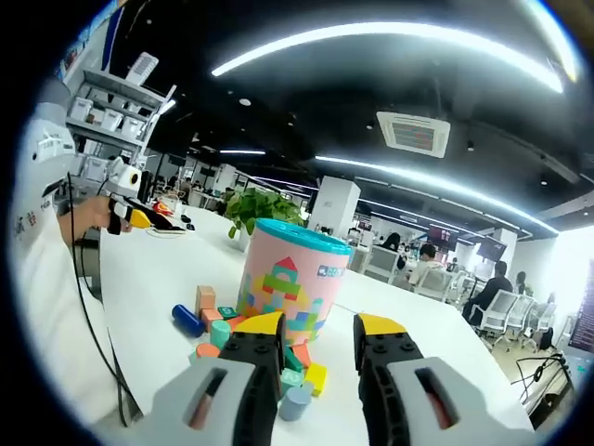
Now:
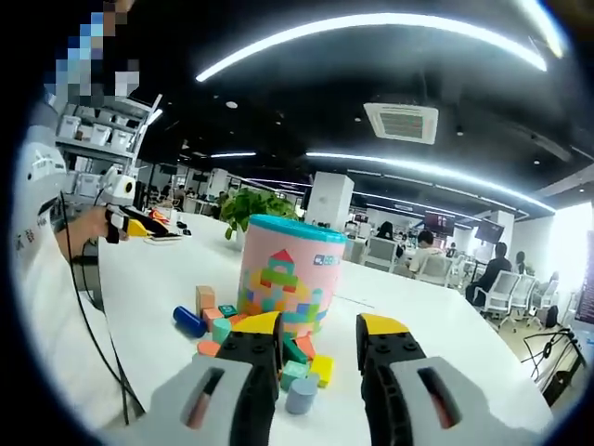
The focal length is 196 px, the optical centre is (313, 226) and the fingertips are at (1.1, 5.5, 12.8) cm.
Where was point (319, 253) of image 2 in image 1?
[323, 264]
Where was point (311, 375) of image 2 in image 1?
[305, 384]
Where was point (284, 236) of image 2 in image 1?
[290, 244]
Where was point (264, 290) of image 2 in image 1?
[265, 296]
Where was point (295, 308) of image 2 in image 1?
[295, 316]
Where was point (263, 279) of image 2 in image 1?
[265, 285]
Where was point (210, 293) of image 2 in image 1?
[210, 293]
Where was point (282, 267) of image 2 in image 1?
[285, 274]
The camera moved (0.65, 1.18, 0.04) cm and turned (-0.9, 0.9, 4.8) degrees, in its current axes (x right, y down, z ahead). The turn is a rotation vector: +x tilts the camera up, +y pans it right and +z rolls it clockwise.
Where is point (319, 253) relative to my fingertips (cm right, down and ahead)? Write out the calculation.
In image 1: (323, 264)
Lens distortion: small
Without the rotation = (323, 264) rotated by (0.9, -0.9, -4.8) degrees = (323, 260)
Disparity in y = 260 - 253 = 7 px, too small to triangulate
Estimated depth ≈ 31.3 cm
Right of the camera ≈ 1.1 cm
Down from the camera ≈ 4.2 cm
From the fingertips = (right, down, depth) - fingertips = (1.1, 4.2, 31.3) - (1.1, 5.5, 12.8) = (0.0, -1.3, 18.5) cm
Would the fingertips close on that exact spot? no
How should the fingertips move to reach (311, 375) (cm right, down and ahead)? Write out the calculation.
In image 1: (305, 384)
Lens distortion: too large to triangulate
Estimated depth ≈ 19.3 cm
Right of the camera ≈ -0.3 cm
Down from the camera ≈ 18.7 cm
From the fingertips = (right, down, depth) - fingertips = (-0.3, 18.7, 19.3) - (1.1, 5.5, 12.8) = (-1.4, 13.2, 6.5) cm
Would the fingertips close on that exact spot? no
